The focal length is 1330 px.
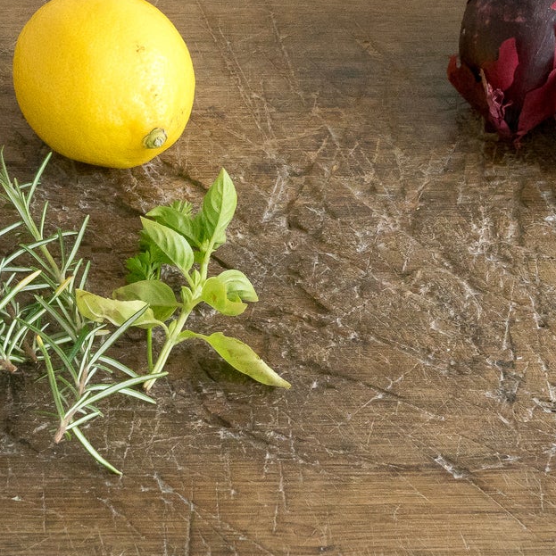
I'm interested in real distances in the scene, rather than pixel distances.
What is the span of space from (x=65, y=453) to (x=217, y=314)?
0.09 metres

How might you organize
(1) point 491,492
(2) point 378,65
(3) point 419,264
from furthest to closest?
(2) point 378,65 → (3) point 419,264 → (1) point 491,492

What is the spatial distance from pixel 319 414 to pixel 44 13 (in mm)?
236

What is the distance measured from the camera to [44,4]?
0.71 m

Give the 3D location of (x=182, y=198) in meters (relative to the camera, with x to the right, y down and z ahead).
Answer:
(-0.05, -0.04, 0.63)

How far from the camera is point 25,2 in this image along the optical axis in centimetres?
75

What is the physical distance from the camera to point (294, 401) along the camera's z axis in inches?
21.2

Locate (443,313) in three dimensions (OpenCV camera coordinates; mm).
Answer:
(71, 15, 572)

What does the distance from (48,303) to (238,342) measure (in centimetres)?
8

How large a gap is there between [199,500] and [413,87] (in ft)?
0.91

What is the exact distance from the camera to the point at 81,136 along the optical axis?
0.61 metres

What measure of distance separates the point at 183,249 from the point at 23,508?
123 millimetres

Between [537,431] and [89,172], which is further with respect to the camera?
[89,172]

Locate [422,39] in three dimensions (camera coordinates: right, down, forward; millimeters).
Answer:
(79, -130, 717)

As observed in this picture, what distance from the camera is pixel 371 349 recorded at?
56 centimetres

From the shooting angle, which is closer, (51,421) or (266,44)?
(51,421)

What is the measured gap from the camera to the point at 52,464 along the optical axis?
52 centimetres

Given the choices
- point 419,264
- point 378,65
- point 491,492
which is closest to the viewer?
point 491,492

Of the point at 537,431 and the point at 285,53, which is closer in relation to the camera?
the point at 537,431

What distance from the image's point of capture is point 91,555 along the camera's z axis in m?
0.49

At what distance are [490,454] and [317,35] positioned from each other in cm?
30

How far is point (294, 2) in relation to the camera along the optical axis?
746mm

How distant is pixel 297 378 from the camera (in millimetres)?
547
